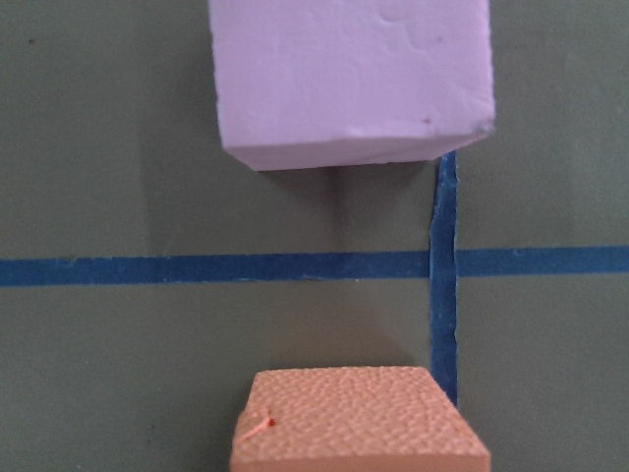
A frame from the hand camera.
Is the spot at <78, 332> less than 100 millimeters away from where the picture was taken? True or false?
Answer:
False.
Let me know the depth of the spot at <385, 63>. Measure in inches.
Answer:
4.0
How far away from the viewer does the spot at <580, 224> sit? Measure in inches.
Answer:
6.4
